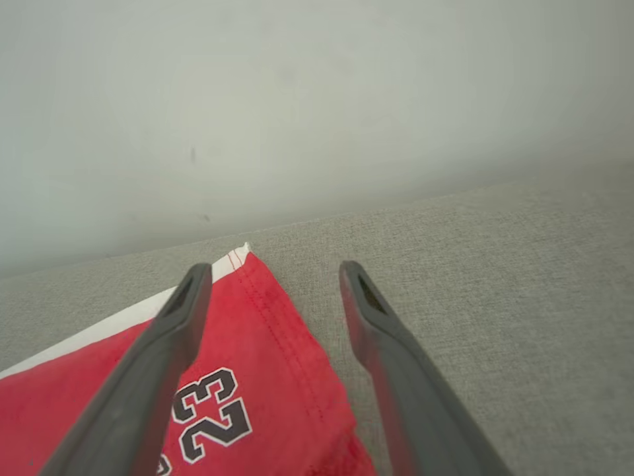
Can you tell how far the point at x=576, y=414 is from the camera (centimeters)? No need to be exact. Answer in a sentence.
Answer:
From the lens, the point at x=576, y=414 is about 12 centimeters away.
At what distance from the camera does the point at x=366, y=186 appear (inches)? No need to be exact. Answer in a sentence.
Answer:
The camera sees the point at x=366, y=186 at a depth of 14 inches.
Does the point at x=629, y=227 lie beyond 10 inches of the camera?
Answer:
Nope
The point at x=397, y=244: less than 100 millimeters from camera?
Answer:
Nope
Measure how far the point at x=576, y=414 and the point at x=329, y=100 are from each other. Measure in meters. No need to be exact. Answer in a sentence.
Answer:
The segment joining the point at x=576, y=414 and the point at x=329, y=100 has a length of 0.27 meters.
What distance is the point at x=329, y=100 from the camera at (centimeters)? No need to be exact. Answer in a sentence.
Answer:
The point at x=329, y=100 has a depth from the camera of 30 centimeters.
